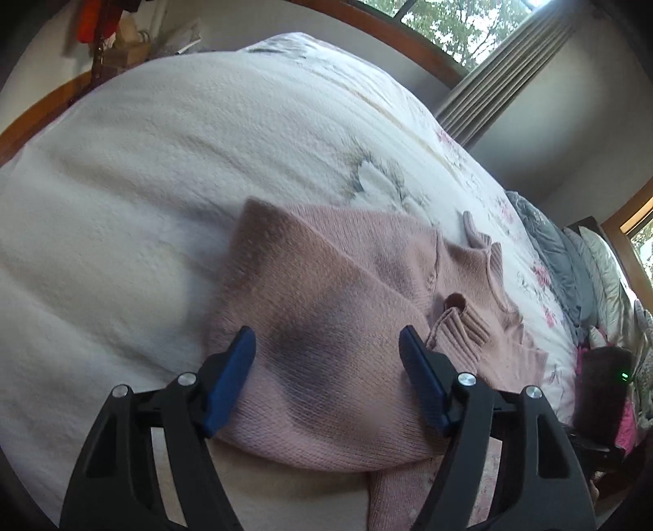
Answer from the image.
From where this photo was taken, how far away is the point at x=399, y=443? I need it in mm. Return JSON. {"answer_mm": 115}
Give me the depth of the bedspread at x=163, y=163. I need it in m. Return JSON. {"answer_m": 0.149}
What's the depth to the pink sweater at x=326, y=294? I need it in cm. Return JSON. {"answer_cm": 14.5}
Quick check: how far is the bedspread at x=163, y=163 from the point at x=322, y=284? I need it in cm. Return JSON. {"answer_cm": 15.1}
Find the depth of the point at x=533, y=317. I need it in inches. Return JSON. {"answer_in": 17.5}
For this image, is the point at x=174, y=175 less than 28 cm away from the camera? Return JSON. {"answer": true}
